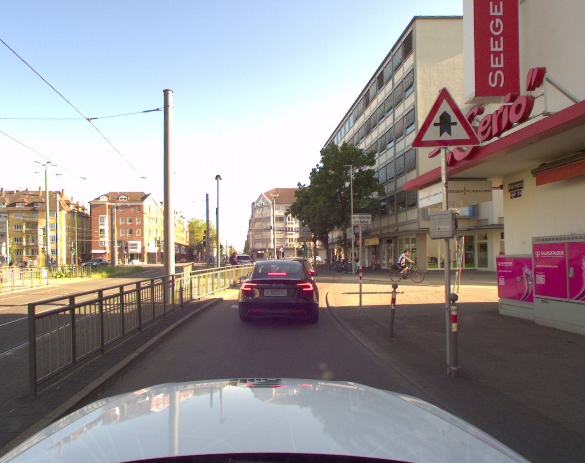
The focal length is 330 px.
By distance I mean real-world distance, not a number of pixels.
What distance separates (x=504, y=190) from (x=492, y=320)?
10.8ft

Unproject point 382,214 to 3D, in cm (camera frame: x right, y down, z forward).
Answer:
(860, -150, 3383)

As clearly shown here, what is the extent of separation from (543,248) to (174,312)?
800cm

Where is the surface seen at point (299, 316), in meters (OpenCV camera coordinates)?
(0.10, 1.78, 6.84)

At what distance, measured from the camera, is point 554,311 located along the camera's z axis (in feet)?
22.2

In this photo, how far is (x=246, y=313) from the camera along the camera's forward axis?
697 cm

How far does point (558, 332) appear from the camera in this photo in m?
6.38

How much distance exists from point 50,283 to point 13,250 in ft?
219

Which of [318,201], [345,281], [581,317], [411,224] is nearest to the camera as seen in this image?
[581,317]

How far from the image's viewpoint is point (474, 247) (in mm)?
27515

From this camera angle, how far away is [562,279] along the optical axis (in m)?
6.67

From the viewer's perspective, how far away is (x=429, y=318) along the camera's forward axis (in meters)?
7.78

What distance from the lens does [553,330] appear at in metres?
6.51

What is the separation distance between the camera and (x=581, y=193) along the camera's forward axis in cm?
698

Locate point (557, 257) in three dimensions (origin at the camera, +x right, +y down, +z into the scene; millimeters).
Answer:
(4861, 520, 6773)

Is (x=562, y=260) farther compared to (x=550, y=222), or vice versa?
(x=550, y=222)

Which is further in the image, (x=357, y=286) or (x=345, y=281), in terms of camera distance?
(x=345, y=281)

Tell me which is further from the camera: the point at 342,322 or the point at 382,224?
the point at 382,224

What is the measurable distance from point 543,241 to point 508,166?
1847 millimetres

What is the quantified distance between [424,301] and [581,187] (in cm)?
476

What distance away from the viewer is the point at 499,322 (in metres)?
7.24

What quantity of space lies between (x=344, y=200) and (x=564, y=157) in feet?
76.6

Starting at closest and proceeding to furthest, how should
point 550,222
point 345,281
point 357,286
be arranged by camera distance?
point 550,222 < point 357,286 < point 345,281
